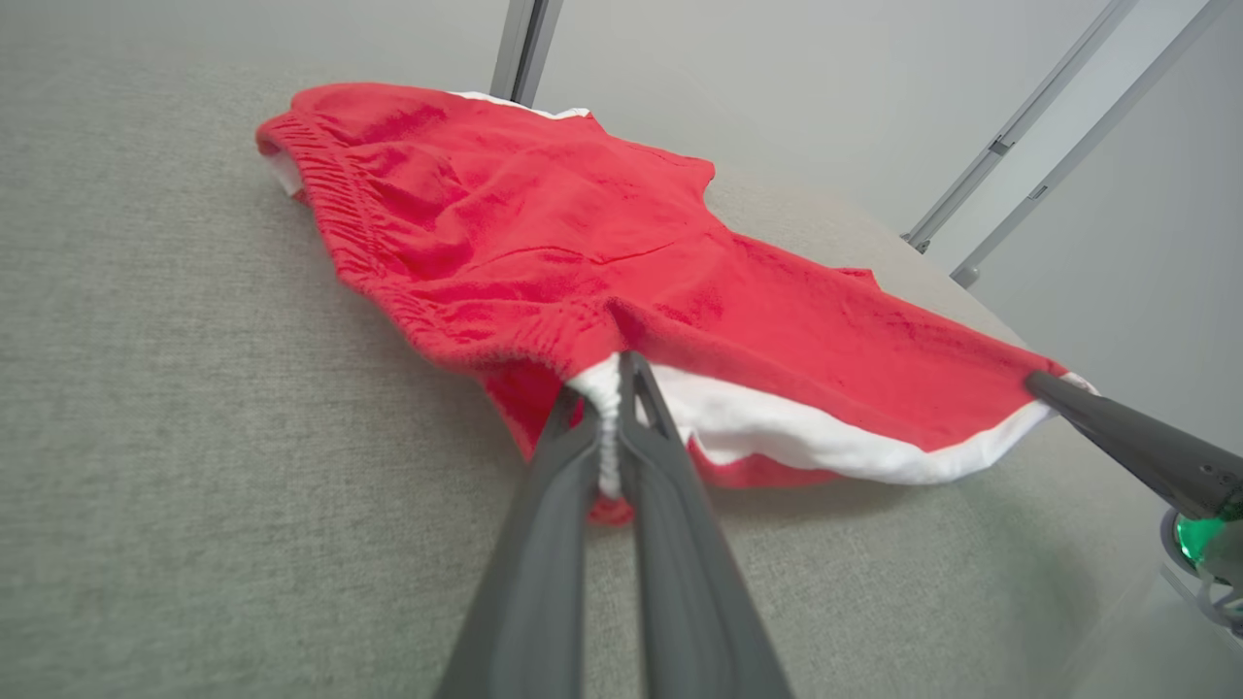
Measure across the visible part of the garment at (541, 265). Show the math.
Physical span ≈ 29.1 cm
Opposite edges: (276, 116), (928, 484)
Span in pixels = √((928 - 276)² + (484 - 116)²) = 749 px
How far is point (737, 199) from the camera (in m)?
0.406
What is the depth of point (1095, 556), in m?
0.260
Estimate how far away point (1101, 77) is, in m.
1.045
